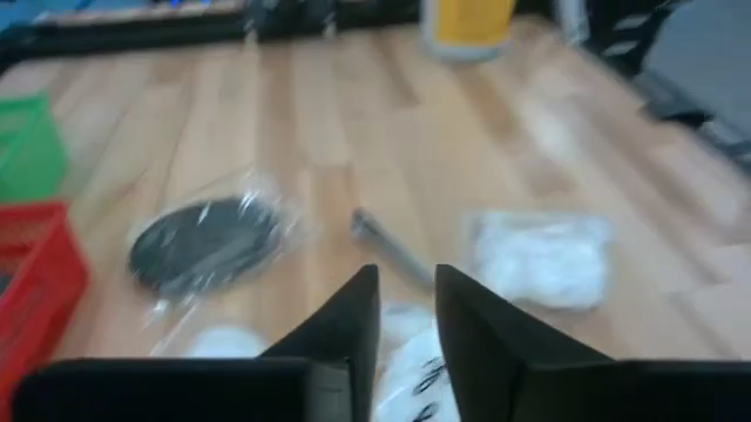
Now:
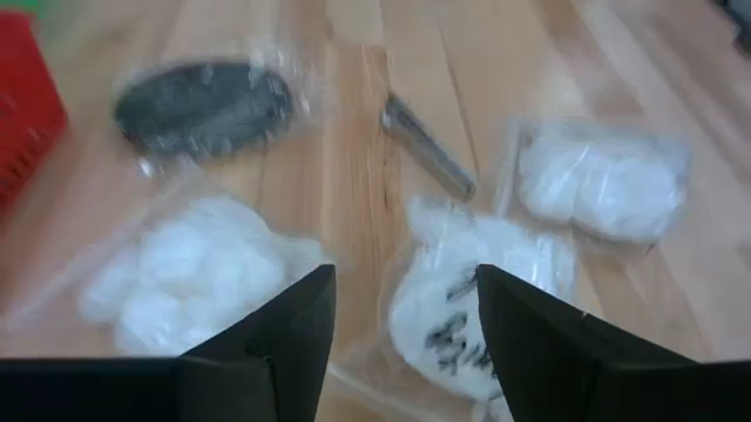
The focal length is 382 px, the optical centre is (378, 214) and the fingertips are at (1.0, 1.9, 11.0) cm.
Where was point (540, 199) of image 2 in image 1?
[496, 283]
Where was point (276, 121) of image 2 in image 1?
[264, 248]
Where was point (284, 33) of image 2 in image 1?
[265, 165]
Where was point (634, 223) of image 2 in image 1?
[575, 293]
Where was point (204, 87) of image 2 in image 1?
[201, 226]
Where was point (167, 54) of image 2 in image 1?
[168, 199]
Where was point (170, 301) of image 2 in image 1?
out of view
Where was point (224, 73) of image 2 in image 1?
[217, 211]
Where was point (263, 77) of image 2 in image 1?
[249, 210]
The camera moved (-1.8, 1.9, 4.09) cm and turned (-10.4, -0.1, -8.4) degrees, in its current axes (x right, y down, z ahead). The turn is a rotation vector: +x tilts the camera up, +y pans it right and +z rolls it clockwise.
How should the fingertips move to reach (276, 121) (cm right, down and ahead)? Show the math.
Match in image 1: (264, 248)
Lens distortion: small
With the camera's turn undone = (264, 248) rotated by (10.4, 0.1, 8.4) degrees = (266, 162)
Shift in y = 162 - 121 = 41 px
Pixels from centre = 162 - 214 = -52 px
Depth = (focal length · move down - pixels from centre · move ahead) / shift = (382 · 1.9 - (-52) · 4.09) / 41 = (725.8 - (-212.68)) / 41 = 938.48 / 41 = 22.9 cm
Right of the camera = (x - centre x) · depth / focal length = (276 - 378) · 22.9 / 382 = -6.1 cm
Down from the camera = (y - centre y) · depth / focal length = (121 - 214) · 22.9 / 382 = -5.6 cm
Offset = (right, down, depth) - fingertips = (-6.1, -5.6, 22.9) - (1.0, 1.9, 11.0) = (-7.1, -7.5, 11.9) cm
Between the fingers? no
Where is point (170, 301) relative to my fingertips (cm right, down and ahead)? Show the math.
Match in image 1: out of view, so can't triangulate
Depth ≈ 13.9 cm
Right of the camera = (x - centre x) · depth / focal length = (170 - 378) · 13.9 / 382 = -7.6 cm
Down from the camera = (y - centre y) · depth / focal length = (301 - 214) · 13.9 / 382 = 3.2 cm
Offset = (right, down, depth) - fingertips = (-7.6, 3.2, 13.9) - (1.0, 1.9, 11.0) = (-8.6, 1.3, 2.9) cm
Between the fingers? no
